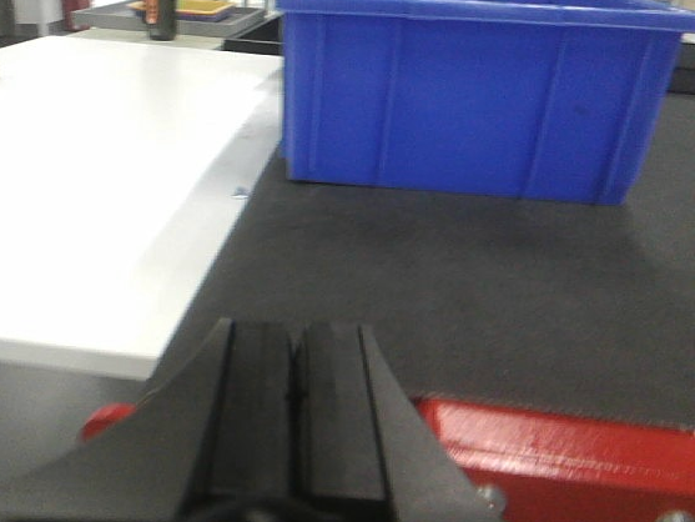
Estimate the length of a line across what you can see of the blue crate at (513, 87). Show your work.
Real size ≈ 31.9 cm
Edge pixels: (283, 70), (661, 99)
Size in pixels = √((661 - 283)² + (99 - 70)²) = 379 px
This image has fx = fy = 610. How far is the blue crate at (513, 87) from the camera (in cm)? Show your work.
Distance = focal length × real size / size in pixels = 610 × 31.9 / 379 = 51.3 cm
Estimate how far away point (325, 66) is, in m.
0.536
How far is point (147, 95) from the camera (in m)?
1.023
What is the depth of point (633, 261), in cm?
47.0
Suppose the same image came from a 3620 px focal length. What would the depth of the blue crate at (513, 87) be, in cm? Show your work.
Distance = focal length × real size / size in pixels = 3620 × 31.9 / 379 = 304.7 cm
